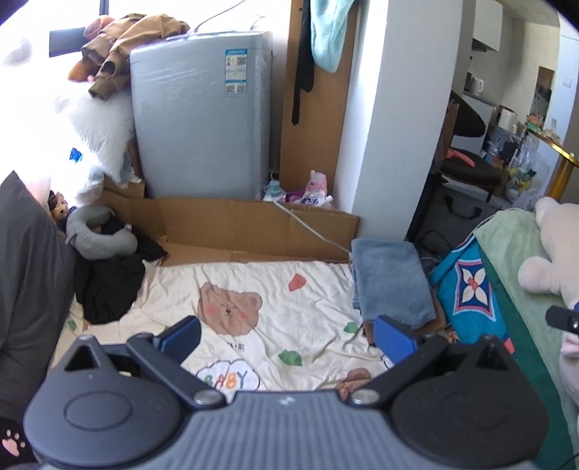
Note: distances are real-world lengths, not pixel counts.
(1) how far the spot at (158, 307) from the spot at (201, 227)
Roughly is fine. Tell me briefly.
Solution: My estimate is 347 mm.
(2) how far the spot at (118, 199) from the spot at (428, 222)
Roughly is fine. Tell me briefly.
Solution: My estimate is 1280 mm.
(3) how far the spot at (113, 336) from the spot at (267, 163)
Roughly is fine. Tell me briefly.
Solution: My estimate is 833 mm.
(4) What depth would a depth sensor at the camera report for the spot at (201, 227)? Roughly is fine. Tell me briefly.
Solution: Its depth is about 989 mm.
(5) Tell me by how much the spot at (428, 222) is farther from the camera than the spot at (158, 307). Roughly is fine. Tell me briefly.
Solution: Looks like 274 mm.
